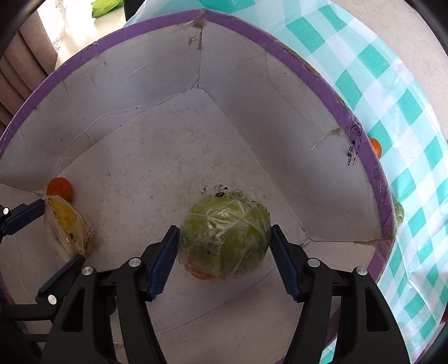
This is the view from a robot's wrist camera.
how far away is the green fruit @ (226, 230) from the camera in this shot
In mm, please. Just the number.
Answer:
88
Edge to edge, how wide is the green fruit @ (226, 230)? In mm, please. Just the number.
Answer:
54
